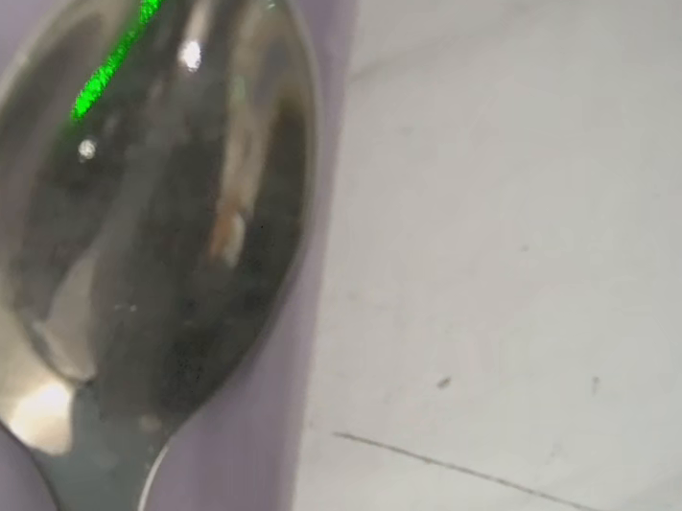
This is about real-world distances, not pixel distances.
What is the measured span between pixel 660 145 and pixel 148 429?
9.0cm

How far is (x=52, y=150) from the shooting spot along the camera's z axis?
6.7 centimetres

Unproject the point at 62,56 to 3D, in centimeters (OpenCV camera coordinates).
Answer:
(-2.9, -2.0, 6.6)

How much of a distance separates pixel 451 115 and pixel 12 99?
0.200 feet

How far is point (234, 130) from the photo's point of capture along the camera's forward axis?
7.7cm

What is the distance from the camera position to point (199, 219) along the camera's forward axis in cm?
7.7

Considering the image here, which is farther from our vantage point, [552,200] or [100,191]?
[552,200]

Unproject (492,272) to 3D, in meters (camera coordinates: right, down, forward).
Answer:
(0.021, 0.003, 0.115)

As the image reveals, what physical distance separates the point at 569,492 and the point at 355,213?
0.076 meters

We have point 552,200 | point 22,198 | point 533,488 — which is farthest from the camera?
point 533,488

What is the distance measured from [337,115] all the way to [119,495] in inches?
2.21

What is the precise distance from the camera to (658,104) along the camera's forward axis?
0.121 meters

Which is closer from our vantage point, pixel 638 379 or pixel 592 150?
pixel 592 150

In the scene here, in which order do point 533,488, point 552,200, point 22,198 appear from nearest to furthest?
point 22,198 → point 552,200 → point 533,488

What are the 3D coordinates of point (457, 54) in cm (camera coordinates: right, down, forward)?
(1.3, -2.5, 9.9)

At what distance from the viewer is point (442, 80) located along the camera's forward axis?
99 mm

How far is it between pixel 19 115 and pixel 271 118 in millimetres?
30

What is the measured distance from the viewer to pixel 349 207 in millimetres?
98

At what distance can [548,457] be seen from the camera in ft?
0.449

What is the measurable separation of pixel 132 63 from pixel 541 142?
6.5 cm

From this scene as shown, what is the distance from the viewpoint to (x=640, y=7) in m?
0.113

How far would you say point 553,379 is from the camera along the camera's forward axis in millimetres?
130

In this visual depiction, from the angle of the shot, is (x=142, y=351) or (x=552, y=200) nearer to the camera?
(x=142, y=351)
